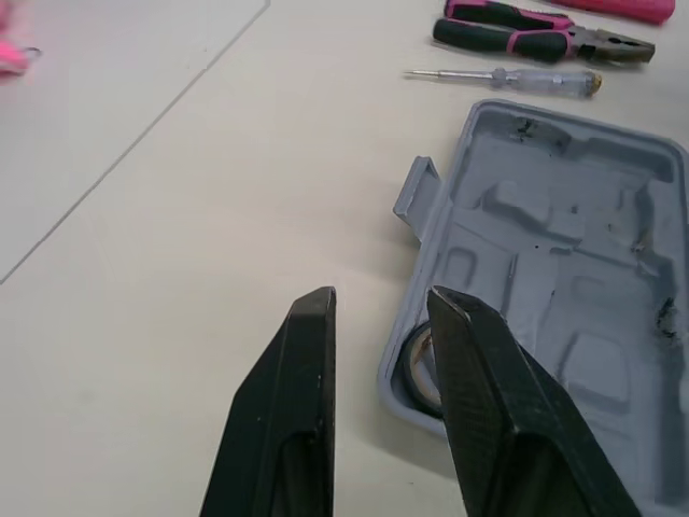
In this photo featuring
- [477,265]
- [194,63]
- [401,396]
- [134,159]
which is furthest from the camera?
[194,63]

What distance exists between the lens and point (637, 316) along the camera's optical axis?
19.0cm

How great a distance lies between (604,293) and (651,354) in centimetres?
3.2

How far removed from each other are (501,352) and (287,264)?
0.155m

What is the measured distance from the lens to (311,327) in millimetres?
77

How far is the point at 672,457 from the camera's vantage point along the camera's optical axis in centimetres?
15.8

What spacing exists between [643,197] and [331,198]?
0.548 feet

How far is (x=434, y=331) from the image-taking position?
9.6cm

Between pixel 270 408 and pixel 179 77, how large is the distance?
0.317 m

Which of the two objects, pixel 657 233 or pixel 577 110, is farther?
pixel 577 110

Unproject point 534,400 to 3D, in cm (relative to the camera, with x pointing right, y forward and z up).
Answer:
(2.8, 6.1, -2.0)

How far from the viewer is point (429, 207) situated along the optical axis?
0.680 feet

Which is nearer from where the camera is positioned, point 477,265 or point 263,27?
point 477,265

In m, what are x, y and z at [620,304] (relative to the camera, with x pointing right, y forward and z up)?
(0.128, 0.194, -0.021)

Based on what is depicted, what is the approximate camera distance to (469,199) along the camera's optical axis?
226mm

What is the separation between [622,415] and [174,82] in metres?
0.337

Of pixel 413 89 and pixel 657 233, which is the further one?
pixel 413 89

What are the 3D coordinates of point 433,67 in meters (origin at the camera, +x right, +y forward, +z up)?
(0.065, 0.310, 0.142)

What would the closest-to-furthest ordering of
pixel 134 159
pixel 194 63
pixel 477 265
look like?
pixel 477 265, pixel 134 159, pixel 194 63

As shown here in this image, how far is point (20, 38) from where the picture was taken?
352 millimetres

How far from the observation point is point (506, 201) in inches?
8.60

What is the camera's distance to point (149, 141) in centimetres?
27.4

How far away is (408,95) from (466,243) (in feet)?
0.443
